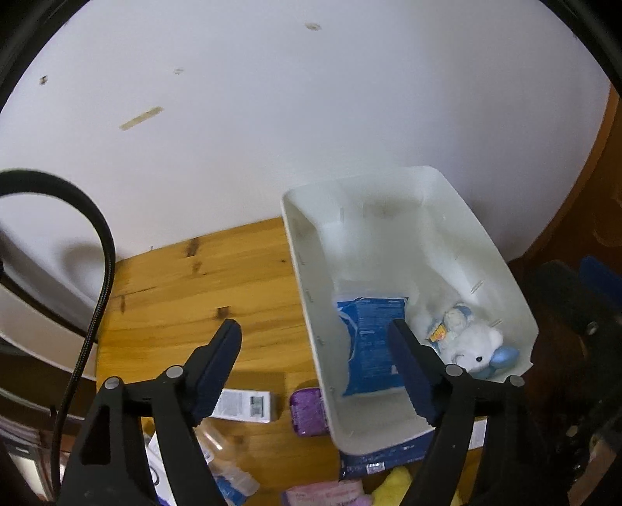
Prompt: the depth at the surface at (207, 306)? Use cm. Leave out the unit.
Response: 34.4

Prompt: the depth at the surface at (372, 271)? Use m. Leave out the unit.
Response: 0.326

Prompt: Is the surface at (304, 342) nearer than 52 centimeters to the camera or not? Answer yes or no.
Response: Yes.

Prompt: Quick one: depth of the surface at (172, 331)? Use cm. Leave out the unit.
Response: 31.0

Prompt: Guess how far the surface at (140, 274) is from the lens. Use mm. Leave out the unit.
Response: 360

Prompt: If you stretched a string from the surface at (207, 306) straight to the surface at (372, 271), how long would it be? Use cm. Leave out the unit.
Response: 25.3

